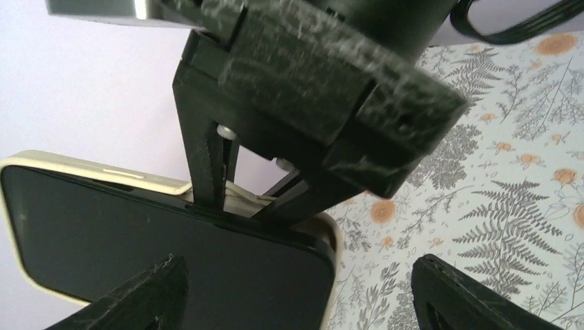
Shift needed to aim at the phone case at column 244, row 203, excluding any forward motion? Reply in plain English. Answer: 2.2 cm left and 0.5 cm up in the tool frame.
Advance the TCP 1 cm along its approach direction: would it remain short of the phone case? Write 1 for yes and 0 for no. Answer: 1
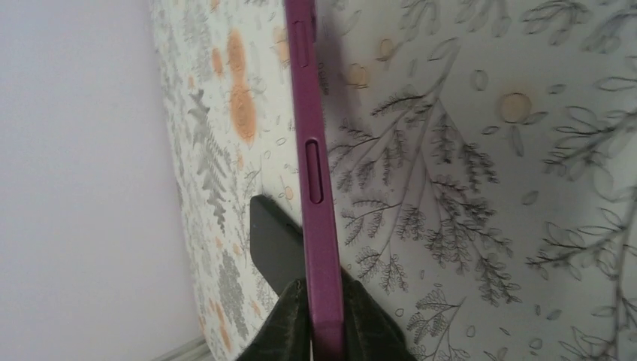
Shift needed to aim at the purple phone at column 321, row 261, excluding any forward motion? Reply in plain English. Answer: 0.1 cm left and 2.1 cm up in the tool frame.
